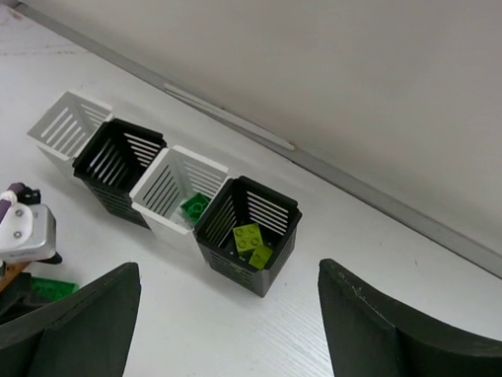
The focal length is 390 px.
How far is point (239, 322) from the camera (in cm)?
44.8
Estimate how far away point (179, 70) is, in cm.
59.5
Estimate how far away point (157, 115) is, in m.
0.587
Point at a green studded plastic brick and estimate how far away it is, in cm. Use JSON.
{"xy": [55, 290], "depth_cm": 47.0}
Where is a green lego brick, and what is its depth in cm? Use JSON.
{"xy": [248, 238], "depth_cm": 46.8}
